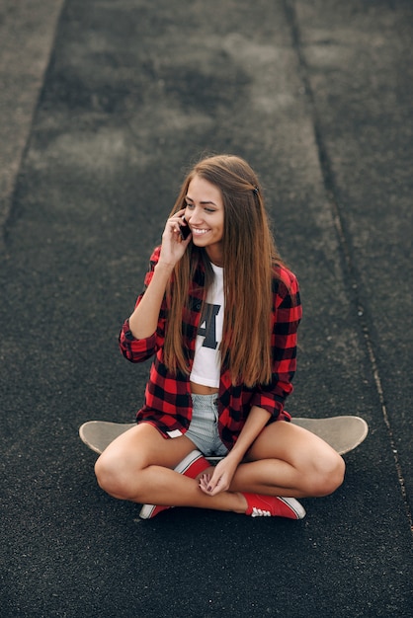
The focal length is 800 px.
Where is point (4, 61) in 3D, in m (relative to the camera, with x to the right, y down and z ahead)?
(-1.77, -2.17, 7.03)

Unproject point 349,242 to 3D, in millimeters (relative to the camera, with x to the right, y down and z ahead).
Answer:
(913, -426, 5129)

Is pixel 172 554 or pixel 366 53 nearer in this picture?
pixel 172 554

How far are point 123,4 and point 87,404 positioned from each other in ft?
17.4

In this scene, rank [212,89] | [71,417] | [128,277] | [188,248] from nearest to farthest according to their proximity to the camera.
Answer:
[188,248]
[71,417]
[128,277]
[212,89]

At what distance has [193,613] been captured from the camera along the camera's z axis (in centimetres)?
309

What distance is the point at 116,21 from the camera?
301 inches

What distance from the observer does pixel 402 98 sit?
6.59 metres

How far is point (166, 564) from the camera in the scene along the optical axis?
3291mm

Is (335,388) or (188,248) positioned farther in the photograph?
(335,388)

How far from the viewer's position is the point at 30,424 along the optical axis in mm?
3885

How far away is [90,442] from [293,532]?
97cm

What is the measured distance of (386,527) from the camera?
345cm

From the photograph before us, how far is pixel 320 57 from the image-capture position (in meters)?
7.14

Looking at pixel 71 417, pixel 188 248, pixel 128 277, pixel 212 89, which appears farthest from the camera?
pixel 212 89

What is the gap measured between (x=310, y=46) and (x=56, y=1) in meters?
2.69

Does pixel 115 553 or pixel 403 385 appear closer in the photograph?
pixel 115 553

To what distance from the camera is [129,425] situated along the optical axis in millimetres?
3734

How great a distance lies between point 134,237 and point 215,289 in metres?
1.92

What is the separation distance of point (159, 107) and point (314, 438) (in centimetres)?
381

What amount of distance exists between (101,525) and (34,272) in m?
1.87

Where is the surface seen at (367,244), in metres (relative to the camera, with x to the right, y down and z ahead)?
(1.02, -0.41, 5.10)

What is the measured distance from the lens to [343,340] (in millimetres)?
4426
